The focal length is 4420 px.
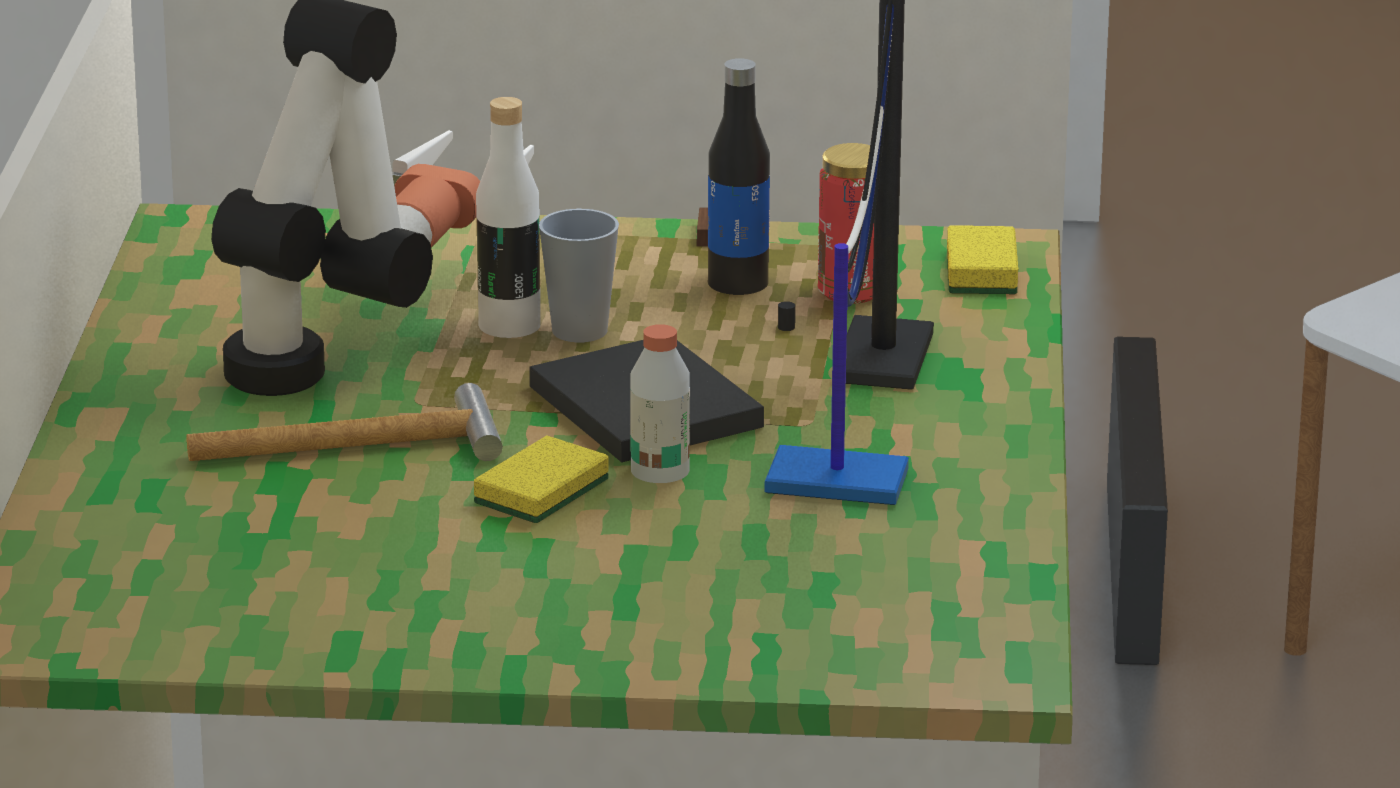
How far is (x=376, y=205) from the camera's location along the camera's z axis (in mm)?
4119

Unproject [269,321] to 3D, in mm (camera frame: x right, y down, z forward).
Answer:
(-401, -67, 4114)

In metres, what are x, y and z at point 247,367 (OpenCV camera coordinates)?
(-0.422, -0.025, 4.118)

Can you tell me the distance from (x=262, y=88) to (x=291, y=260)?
0.691 metres

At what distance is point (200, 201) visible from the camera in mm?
4795

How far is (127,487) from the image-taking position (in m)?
3.960

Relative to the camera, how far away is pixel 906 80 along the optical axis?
15.362ft

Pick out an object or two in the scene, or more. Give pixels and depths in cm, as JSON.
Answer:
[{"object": "box", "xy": [608, 396], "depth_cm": 408.0}, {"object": "sponge", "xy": [541, 479], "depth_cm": 392.4}]

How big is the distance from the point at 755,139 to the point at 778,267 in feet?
0.556

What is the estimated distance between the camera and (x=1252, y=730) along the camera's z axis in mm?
5373

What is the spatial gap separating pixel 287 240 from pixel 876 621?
27.69 inches

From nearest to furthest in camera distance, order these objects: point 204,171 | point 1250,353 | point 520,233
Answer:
1. point 520,233
2. point 204,171
3. point 1250,353

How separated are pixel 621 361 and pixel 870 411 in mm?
240

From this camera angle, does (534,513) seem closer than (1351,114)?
Yes

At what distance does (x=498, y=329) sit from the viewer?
167.08 inches

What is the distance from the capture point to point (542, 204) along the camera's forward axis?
4.771 meters

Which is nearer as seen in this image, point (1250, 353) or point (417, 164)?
point (417, 164)

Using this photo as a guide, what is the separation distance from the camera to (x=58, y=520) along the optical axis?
390.2 centimetres
